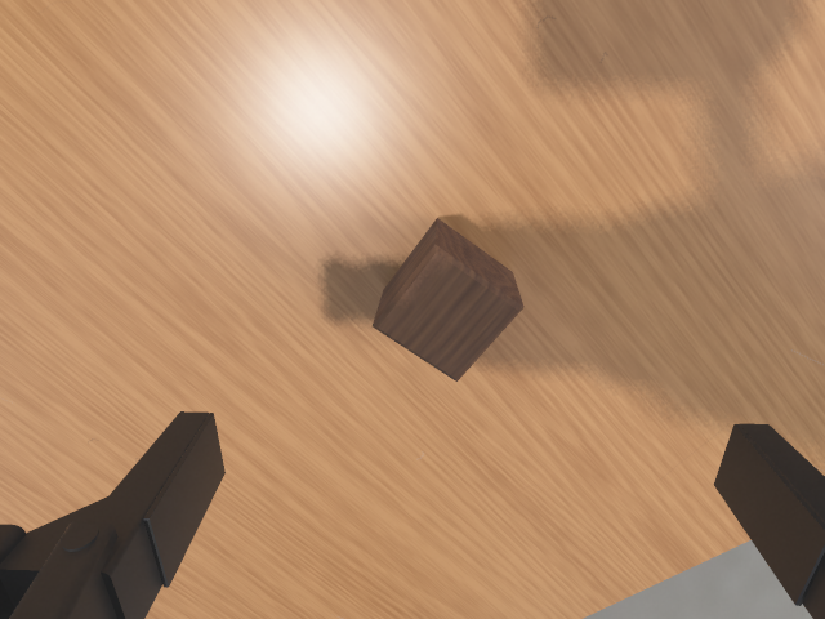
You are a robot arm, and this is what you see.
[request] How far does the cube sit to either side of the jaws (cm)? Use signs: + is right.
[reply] -0.3
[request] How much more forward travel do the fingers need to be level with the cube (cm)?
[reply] 5.0
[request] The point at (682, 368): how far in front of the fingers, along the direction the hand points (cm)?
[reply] 7.8
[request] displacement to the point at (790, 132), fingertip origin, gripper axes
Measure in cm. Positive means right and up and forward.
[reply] [9.9, 5.4, 7.9]
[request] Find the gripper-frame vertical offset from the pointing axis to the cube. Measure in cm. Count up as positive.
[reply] 1.1
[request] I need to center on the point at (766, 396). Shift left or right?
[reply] right
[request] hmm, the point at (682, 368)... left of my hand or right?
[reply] right
